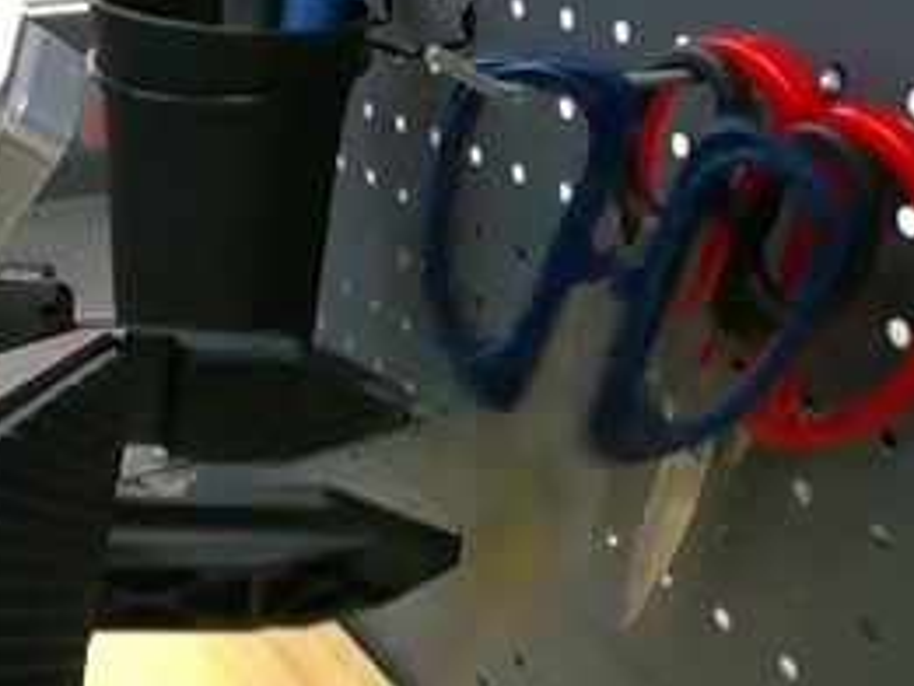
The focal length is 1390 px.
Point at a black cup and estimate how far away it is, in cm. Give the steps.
Pixel: (222, 120)
Endpoints: (111, 144), (335, 161)
Apparent size = √((335 - 111)² + (161 - 144)²) = 225 px
True size ≈ 6.1 cm
Depth = focal length × true size / apparent size = 1390 × 6.1 / 225 = 37.7 cm
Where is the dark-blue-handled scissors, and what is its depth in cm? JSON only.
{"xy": [737, 138], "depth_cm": 26.2}
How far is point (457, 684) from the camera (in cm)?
50.3
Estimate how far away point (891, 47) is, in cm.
25.9
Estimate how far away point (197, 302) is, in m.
0.388
